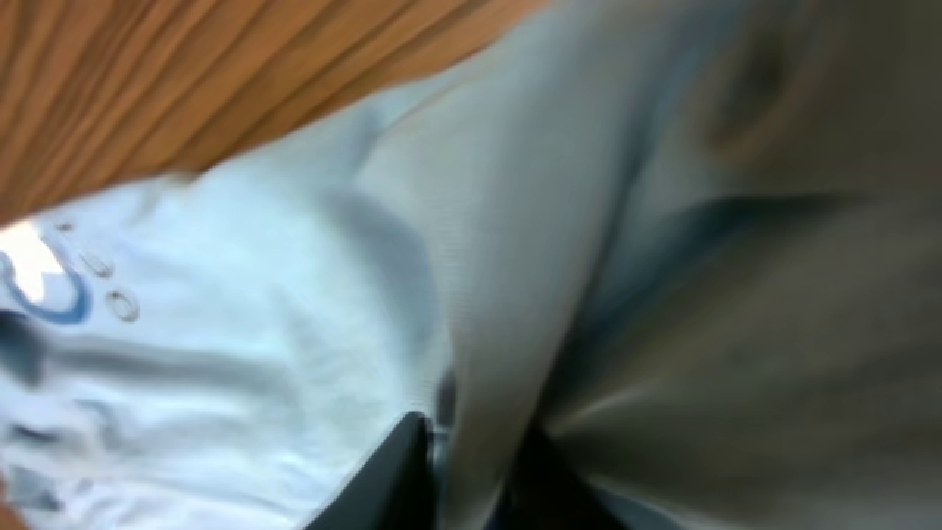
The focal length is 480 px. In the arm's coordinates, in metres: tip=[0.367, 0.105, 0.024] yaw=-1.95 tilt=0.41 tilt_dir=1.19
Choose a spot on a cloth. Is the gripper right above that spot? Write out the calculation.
Cloth: pixel (420, 255)
Spot straight below the gripper: (500, 381)
Error right in the image ≈ -0.024 m
Error up in the image ≈ 0.025 m
Image right, in the arm's axes = (cos(yaw), sin(yaw)) = (cos(-1.95), sin(-1.95)) = (-0.370, -0.929)
Image up, in the arm's axes = (-sin(yaw), cos(yaw)) = (0.929, -0.370)
Move = error right * image right + error up * image up = -0.024 * (-0.370, -0.929) + 0.025 * (0.929, -0.370) = (0.032, 0.013) m
New position = tip + move = (0.367, 0.105) + (0.032, 0.013) = (0.399, 0.118) m
Distance to move = sqrt(0.032^2 + 0.013^2) = 0.035 m
Lined up (within 0.02 m)? 0.035 >= 0.02, so no
